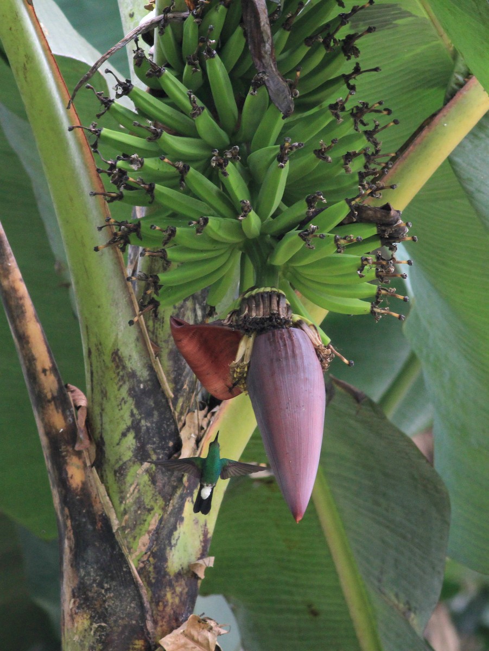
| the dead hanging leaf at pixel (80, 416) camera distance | 106.9 centimetres |
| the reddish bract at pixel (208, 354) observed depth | 95.1 centimetres |
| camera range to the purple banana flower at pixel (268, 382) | 87.7 centimetres |
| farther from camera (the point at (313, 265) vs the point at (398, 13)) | the point at (398, 13) |
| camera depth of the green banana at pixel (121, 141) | 99.7 centimetres |
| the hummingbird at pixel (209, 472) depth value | 102.7 centimetres |
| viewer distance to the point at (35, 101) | 108.1 centimetres |
